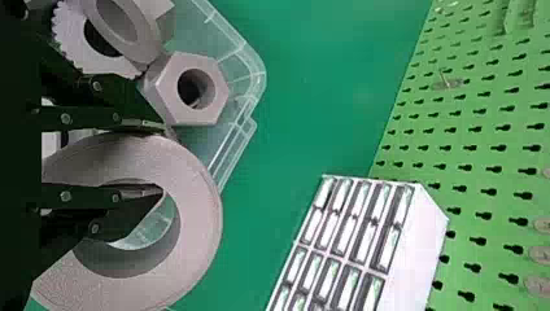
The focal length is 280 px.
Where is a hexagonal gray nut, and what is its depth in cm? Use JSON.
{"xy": [186, 82], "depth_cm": 39.9}
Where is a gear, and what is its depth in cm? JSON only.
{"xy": [94, 62], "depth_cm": 32.1}
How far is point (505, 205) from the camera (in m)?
0.50
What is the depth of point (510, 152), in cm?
54.4
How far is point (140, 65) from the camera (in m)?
0.35
